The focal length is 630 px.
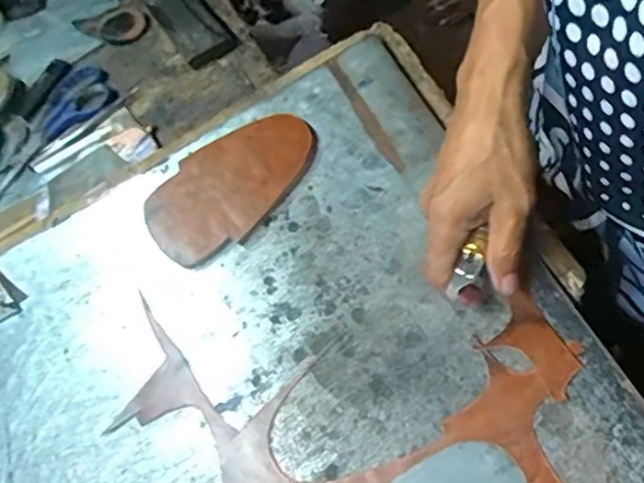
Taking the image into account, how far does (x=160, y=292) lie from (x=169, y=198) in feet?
0.271

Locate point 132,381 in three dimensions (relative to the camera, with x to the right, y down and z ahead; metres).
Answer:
(-0.142, 0.106, 0.502)

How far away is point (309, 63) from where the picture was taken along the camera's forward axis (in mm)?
584

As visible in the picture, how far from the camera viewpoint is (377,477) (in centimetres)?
41.4

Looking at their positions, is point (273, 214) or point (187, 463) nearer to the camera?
point (187, 463)

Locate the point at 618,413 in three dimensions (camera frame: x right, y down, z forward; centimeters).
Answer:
(18.7, 10.9, 38.3)

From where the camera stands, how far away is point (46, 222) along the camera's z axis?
0.610 metres

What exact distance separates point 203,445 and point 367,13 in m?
1.630

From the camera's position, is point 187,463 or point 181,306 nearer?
point 187,463

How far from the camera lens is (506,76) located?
37.0cm

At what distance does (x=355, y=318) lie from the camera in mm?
470

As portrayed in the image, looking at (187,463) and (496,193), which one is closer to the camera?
(496,193)

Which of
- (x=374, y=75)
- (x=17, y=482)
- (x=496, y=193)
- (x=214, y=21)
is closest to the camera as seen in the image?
(x=496, y=193)

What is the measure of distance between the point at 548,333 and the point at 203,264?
0.909ft

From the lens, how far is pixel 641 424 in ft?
1.230

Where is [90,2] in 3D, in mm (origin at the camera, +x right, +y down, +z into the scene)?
(-280, -293, 808)

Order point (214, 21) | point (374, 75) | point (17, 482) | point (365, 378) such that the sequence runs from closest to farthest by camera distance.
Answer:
1. point (365, 378)
2. point (17, 482)
3. point (374, 75)
4. point (214, 21)

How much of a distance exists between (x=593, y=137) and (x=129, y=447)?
382mm

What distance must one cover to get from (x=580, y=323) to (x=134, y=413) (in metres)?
0.328

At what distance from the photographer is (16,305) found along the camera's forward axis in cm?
57.0

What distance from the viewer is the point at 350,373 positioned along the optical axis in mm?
452

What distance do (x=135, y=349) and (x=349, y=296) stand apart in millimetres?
174

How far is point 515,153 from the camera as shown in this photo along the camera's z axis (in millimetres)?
373
